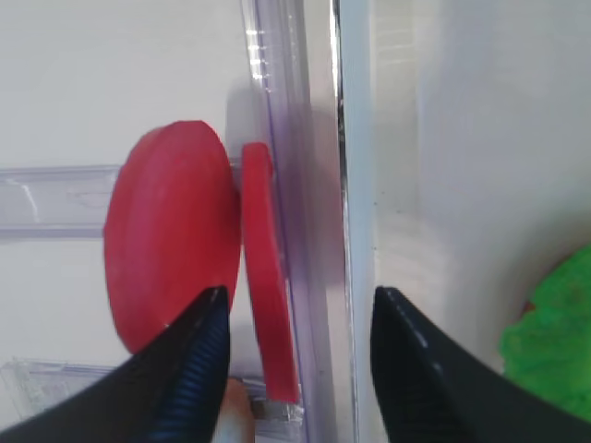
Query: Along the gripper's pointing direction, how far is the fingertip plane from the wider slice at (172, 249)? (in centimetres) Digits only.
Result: 1.2
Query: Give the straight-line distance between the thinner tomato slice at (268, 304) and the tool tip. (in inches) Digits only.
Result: 0.4
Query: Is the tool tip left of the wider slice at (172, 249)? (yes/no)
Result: No
